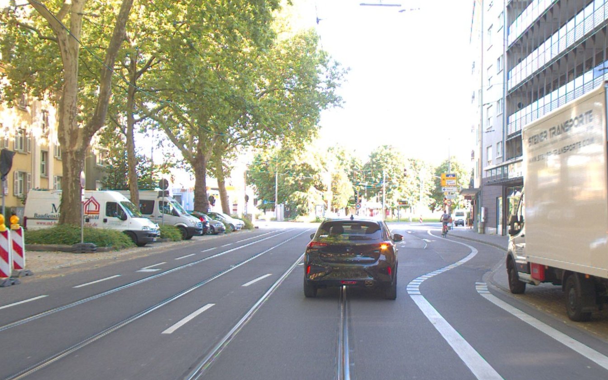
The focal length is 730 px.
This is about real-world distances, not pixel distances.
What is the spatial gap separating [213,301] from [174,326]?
2.76 meters

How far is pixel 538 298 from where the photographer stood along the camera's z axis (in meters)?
13.5

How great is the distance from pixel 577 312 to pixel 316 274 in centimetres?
430

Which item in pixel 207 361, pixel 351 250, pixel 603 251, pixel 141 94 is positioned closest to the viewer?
pixel 207 361

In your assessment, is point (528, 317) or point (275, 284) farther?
point (275, 284)

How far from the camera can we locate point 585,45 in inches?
1255

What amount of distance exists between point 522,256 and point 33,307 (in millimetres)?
8784

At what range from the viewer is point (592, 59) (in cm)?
3574

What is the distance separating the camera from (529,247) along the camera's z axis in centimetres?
1314

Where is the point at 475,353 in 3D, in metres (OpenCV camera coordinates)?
(1.91, 1.74, 7.99)

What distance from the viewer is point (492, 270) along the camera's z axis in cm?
2104

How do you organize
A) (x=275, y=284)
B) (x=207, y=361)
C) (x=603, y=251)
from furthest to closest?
(x=275, y=284), (x=603, y=251), (x=207, y=361)

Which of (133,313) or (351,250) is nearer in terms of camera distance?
(133,313)

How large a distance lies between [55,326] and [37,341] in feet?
3.80

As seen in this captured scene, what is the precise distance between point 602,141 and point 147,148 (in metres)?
57.6

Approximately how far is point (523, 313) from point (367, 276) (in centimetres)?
261

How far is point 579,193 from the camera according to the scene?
33.7 feet

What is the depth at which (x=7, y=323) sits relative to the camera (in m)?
10.2

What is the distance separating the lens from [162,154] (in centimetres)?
6955

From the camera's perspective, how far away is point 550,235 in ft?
38.5

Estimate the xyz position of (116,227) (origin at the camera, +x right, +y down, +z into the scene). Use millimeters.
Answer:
(-8160, 1557, 32569)

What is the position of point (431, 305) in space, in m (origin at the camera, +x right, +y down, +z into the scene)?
(2.15, 1.86, 12.20)

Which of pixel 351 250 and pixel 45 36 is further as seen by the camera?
pixel 45 36
